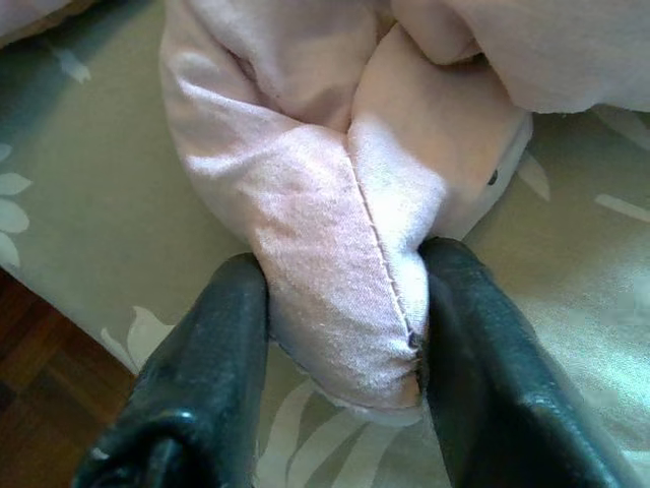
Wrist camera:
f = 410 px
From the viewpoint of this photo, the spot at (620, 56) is 3 in away.
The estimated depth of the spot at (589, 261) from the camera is 4 in.
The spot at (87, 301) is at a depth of 5 in.
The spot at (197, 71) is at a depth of 4 in.
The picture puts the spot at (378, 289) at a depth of 3 in.
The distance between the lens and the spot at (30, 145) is 5 in.
